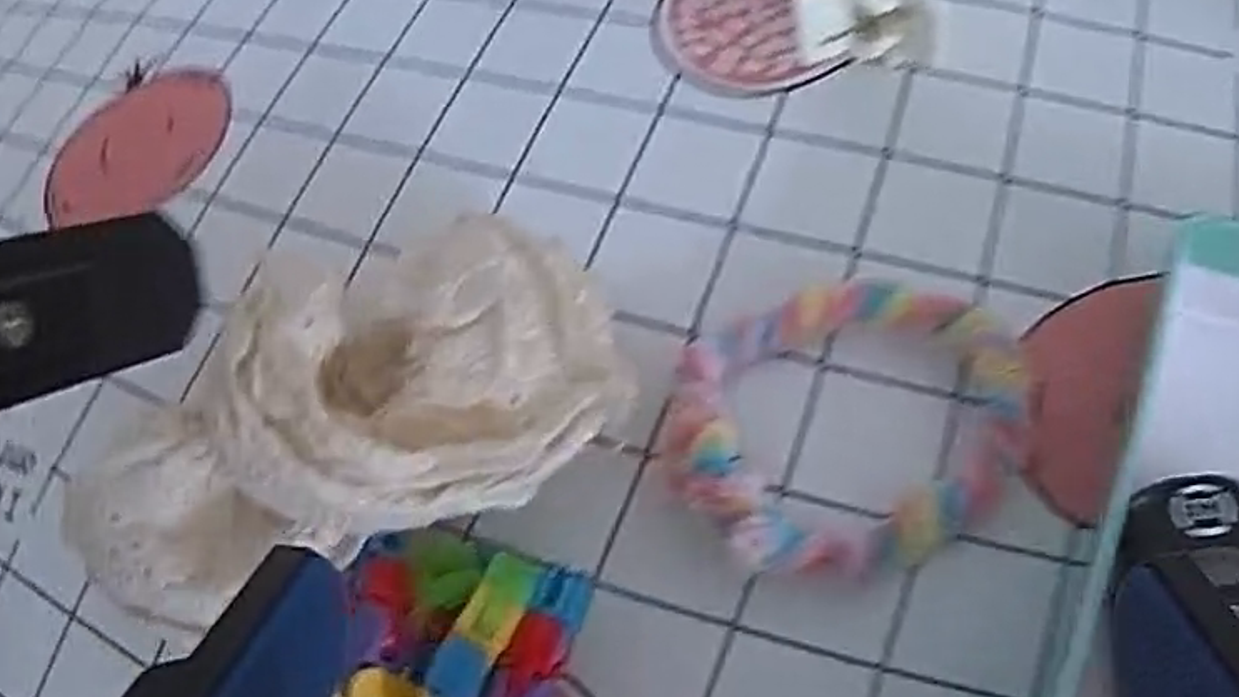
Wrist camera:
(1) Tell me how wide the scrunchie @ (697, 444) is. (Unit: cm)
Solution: 7.2 cm
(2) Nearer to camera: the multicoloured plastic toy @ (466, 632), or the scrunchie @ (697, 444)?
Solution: the multicoloured plastic toy
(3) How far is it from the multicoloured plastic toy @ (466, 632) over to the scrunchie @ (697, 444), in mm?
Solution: 56 mm
